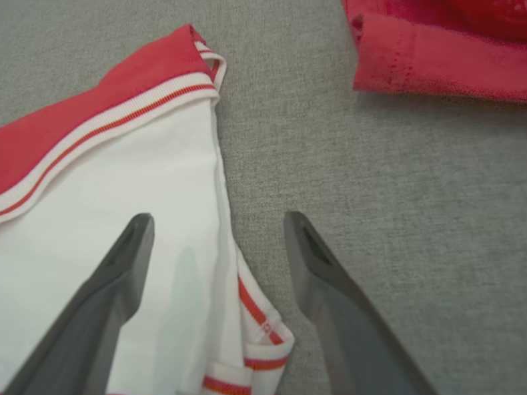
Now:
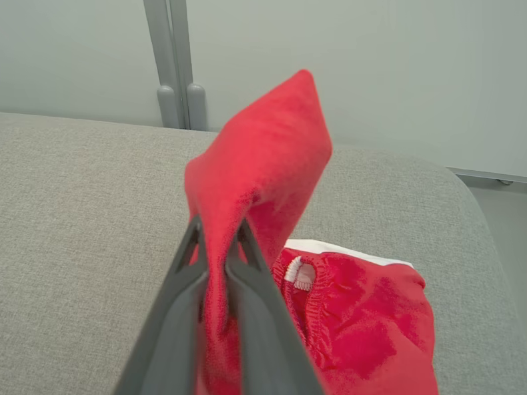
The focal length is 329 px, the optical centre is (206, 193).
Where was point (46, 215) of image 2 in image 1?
[55, 18]
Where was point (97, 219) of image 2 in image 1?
out of view
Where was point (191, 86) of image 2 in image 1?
out of view
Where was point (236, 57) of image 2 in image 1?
out of view
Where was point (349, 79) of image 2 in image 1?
out of view
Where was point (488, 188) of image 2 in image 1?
out of view
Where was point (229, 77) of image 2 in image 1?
out of view
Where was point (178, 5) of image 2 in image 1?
out of view
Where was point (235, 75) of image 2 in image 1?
out of view
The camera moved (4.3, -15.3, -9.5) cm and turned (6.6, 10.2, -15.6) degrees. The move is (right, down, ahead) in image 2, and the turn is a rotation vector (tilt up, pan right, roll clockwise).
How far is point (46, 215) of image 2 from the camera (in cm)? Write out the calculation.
Match in image 1: (55, 18)
Lens distortion: small
With the camera's turn undone = (55, 18) rotated by (-6.6, -10.2, 15.6) degrees = (42, 9)
Disparity in y = 9 − 215 = -206 px
Pixels from centre = 9 − 193 = -184 px
Depth = (focal length × move down − pixels from centre × move ahead) / disparity = (329 × (-15.3) − (-184) × (-9.5)) / (-206) = (-5033.7 − 1748) / (-206) = -6781.7 / (-206) = 32.9 cm
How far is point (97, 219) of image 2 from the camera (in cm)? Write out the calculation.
Match in image 1: out of view, so can't triangulate
Depth ≈ 32.1 cm
